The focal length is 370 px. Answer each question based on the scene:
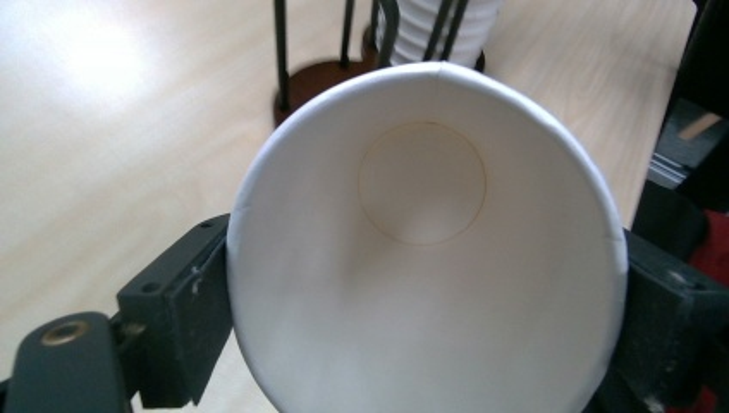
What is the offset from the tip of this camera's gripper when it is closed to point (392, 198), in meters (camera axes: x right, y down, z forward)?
(0.000, -0.010, 0.014)

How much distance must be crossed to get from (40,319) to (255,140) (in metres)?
0.151

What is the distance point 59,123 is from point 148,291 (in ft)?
0.800

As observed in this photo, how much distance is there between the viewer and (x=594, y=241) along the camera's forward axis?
0.074m

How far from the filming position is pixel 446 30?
255 millimetres

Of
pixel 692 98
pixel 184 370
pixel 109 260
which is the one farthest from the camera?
pixel 692 98

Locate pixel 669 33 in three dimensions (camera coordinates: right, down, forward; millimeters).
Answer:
(344, -196, 418)

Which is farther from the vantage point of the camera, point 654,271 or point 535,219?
point 535,219

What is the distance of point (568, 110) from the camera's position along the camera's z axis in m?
0.323

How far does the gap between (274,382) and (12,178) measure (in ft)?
0.767

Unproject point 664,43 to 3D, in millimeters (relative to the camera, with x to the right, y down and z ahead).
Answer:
(328, -178, 405)

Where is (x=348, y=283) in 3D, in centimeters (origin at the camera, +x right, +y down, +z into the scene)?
(-0.5, 2.3, 11.1)

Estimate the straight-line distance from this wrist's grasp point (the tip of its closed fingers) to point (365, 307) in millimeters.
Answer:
24

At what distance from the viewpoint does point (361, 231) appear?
0.414 feet

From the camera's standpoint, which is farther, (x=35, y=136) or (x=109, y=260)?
(x=35, y=136)

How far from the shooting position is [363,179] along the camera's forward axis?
12.4cm

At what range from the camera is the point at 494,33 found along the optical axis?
365mm

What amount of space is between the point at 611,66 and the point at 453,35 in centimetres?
21.9

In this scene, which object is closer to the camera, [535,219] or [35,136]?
[535,219]

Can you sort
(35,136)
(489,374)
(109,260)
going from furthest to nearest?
(35,136) > (109,260) > (489,374)

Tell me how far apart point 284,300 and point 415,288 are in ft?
0.141

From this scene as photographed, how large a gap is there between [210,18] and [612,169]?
0.351m

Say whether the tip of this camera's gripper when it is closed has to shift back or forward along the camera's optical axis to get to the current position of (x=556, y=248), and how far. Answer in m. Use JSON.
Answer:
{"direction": "back", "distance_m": 0.028}

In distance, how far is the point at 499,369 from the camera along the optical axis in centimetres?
8.9

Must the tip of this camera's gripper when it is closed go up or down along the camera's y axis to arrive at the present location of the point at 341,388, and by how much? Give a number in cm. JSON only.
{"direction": "down", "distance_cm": 3.7}

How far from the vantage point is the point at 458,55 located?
11.00 inches

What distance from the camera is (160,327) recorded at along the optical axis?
63 millimetres
